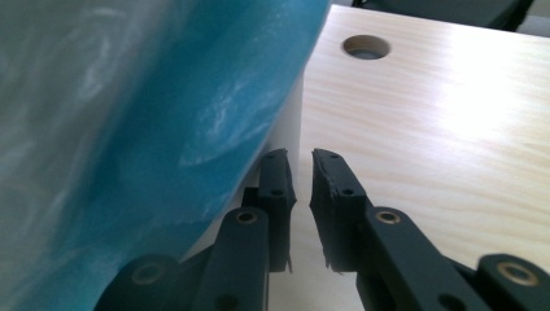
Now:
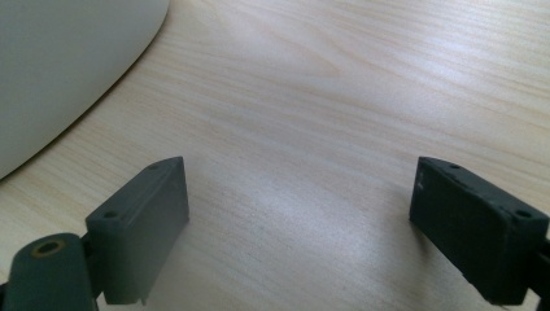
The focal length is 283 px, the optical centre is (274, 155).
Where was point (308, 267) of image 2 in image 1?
out of view
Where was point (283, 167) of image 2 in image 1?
out of view
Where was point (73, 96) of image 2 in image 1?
out of view
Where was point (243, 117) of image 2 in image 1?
out of view
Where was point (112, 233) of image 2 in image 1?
on the gripper
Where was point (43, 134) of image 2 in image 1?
out of view
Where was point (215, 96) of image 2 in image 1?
out of view
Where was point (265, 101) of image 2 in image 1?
out of view
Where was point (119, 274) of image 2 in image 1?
on the gripper
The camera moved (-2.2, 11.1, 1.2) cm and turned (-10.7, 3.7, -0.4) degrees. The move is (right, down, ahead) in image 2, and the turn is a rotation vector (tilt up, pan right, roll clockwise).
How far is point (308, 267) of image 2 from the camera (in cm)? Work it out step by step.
Same point in image 1: out of view, so can't triangulate
Estimated depth ~ 9.8 cm
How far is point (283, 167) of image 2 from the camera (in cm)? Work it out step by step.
Same point in image 1: out of view, so can't triangulate
Estimated depth ~ 11.6 cm
